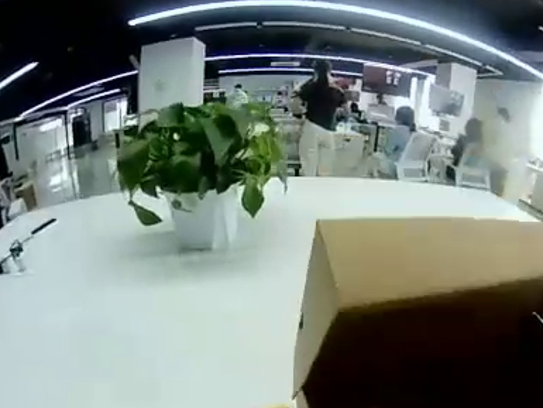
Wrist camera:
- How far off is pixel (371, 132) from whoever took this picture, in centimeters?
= 344.5
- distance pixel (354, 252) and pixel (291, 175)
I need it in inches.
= 123.1
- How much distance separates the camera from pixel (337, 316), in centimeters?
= 9.2
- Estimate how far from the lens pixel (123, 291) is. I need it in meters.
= 0.475
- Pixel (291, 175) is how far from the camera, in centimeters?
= 320.9
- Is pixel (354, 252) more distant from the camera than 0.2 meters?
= nope
